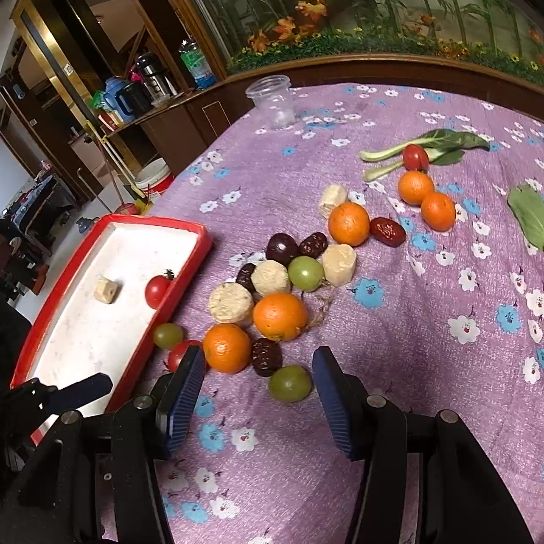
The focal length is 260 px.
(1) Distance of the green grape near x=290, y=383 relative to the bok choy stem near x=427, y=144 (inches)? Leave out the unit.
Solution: 12.1
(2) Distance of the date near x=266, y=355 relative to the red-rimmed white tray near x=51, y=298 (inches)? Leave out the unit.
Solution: 12.3
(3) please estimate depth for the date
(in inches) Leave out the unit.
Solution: 6.8
